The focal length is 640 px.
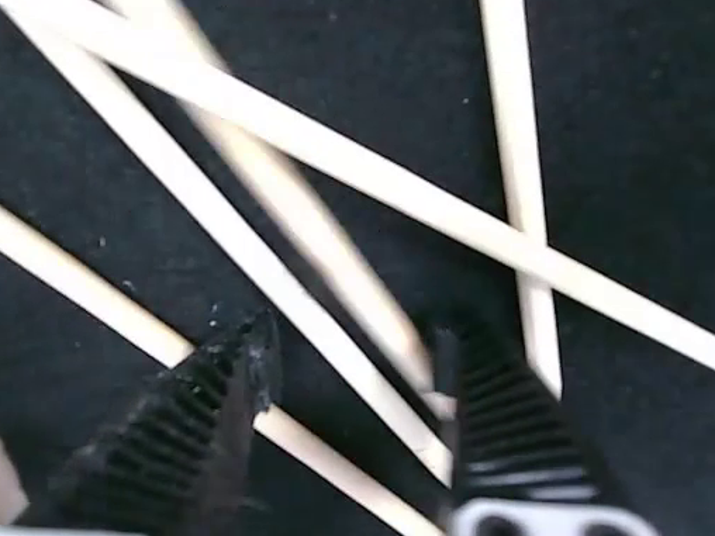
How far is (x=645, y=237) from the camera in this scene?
11.9 centimetres

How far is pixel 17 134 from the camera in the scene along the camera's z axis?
9.5 cm

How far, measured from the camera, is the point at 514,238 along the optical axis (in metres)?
0.114

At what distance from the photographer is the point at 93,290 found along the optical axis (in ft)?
0.361

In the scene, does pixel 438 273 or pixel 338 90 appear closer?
pixel 338 90

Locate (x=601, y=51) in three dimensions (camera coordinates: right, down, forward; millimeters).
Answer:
(38, -34, 102)

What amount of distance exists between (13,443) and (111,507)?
0.177ft

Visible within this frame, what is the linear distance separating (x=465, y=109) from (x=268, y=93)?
0.032m

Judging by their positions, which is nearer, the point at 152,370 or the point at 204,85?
the point at 204,85

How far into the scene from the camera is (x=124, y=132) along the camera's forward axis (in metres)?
0.098

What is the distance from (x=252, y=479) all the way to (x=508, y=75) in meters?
0.097

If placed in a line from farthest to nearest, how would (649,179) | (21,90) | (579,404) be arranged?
(579,404), (649,179), (21,90)

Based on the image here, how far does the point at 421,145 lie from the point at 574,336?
2.07 inches

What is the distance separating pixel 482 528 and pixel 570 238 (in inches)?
2.32

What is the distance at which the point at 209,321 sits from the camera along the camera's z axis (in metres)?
0.116

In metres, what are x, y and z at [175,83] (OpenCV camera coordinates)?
(-0.027, -0.028, 0.094)

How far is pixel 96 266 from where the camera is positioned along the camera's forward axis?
107 millimetres

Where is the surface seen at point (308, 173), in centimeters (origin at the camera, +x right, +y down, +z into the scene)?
(-0.8, -1.6, 10.6)

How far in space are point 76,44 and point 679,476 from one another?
5.96 inches

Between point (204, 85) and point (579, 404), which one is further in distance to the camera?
point (579, 404)

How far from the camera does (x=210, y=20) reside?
0.091 meters

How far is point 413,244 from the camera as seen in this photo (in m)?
0.114

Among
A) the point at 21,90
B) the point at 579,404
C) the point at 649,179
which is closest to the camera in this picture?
the point at 21,90
